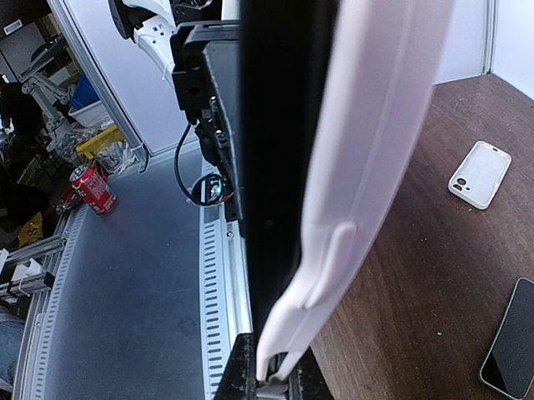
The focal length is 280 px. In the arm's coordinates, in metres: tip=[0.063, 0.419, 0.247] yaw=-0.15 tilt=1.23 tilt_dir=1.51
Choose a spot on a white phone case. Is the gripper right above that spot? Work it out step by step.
White phone case: pixel (476, 182)
Where the gripper would land: (332, 397)
Error right in the image ~ 0.278 m
Error up in the image ~ 0.254 m
Image right, in the arm's axes = (cos(yaw), sin(yaw)) = (cos(-0.15), sin(-0.15)) = (0.989, -0.149)
Image up, in the arm's axes = (-sin(yaw), cos(yaw)) = (0.149, 0.989)
Move = error right * image right + error up * image up = 0.278 * (0.989, -0.149) + 0.254 * (0.149, 0.989) = (0.313, 0.210) m
Goal = tip + move = (0.063, 0.419) + (0.313, 0.210) = (0.376, 0.629) m
Distance to move = sqrt(0.313**2 + 0.210**2) = 0.377 m
Lined up (within 0.02 m)? 0.377 >= 0.02, so no
